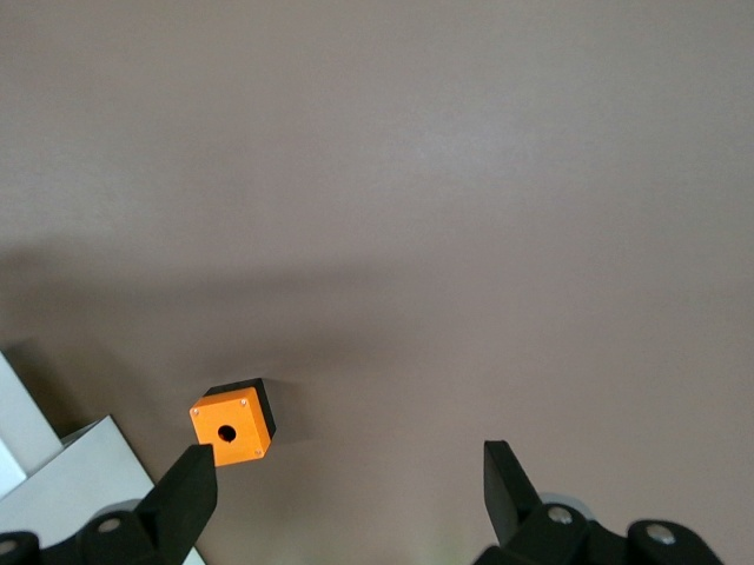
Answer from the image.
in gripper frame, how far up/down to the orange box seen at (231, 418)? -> 14.3 centimetres down.
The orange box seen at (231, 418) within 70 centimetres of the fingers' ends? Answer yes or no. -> Yes.
